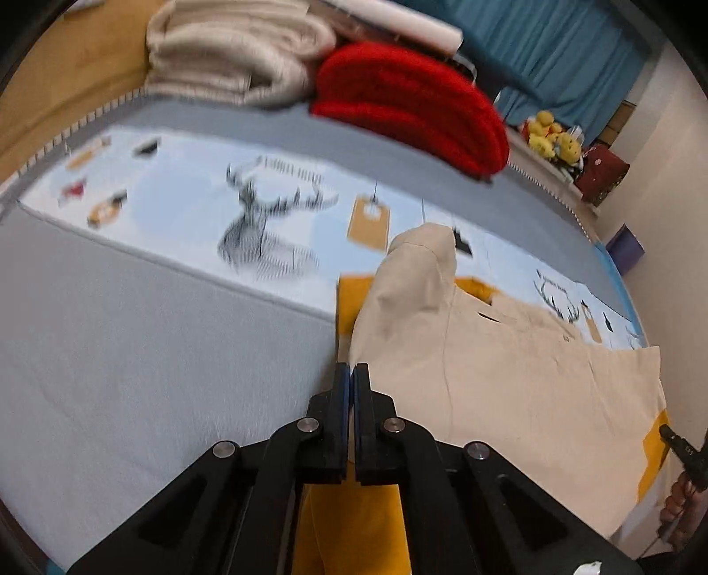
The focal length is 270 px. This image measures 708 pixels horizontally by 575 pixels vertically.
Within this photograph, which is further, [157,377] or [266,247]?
[266,247]

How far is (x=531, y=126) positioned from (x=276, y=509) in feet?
5.113

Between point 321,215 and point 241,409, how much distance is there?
0.863ft

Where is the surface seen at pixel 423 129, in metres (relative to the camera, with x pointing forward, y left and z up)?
(0.564, -0.173, 0.420)

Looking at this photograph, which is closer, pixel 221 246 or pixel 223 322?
pixel 223 322

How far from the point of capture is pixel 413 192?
480 mm

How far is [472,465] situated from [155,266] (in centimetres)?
30.8

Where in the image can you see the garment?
(509, 376)

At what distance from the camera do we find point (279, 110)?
539 mm

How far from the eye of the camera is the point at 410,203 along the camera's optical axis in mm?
449

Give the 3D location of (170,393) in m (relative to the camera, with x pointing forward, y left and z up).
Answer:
(0.175, 0.149, -0.077)

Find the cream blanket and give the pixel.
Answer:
[239,58]

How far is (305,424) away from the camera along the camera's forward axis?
2.97 inches

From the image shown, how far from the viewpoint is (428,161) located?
605 millimetres

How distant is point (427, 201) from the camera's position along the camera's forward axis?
478mm

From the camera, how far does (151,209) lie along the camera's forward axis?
268 millimetres

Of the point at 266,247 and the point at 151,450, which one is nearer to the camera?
the point at 151,450

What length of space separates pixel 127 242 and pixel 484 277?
509 mm

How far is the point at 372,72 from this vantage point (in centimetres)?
44.3
